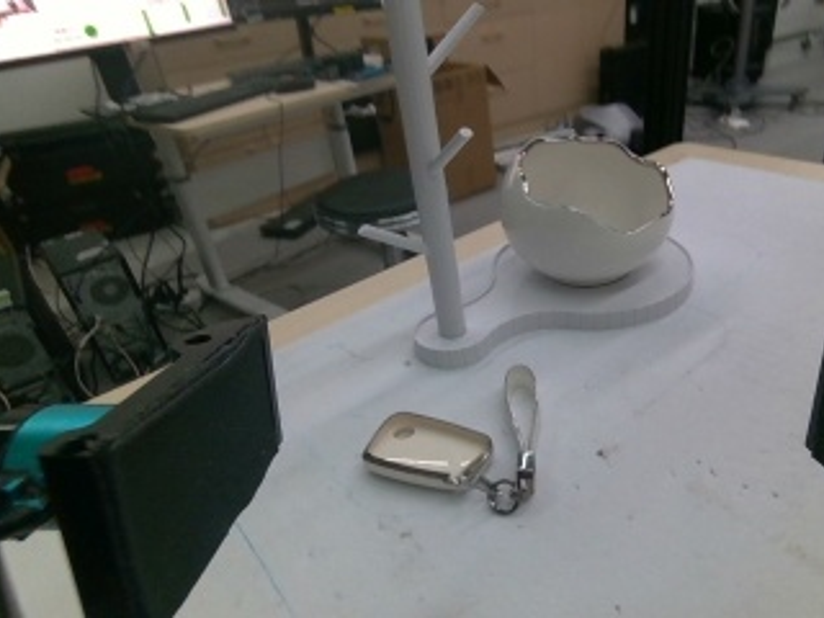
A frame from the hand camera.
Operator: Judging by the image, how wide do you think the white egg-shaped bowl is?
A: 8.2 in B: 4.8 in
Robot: B
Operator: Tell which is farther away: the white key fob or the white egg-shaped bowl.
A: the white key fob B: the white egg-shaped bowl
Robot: B
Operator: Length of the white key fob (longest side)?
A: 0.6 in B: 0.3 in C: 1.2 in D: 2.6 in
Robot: D
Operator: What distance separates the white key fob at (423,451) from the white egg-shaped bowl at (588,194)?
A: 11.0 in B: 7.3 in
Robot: A
